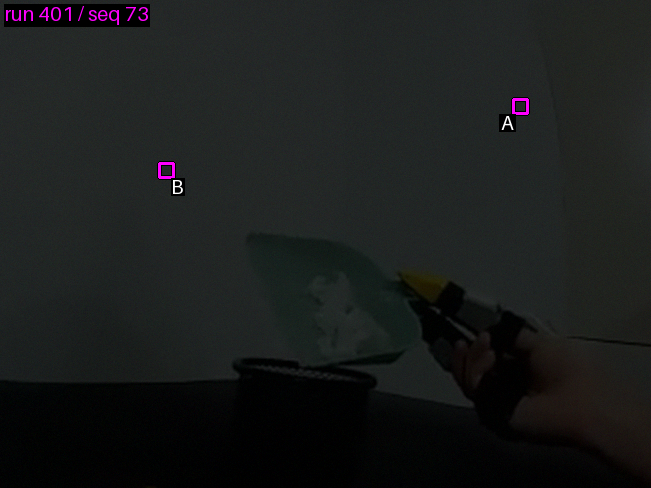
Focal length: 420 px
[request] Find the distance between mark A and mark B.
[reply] 67.4 centimetres
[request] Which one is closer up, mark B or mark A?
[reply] Mark B
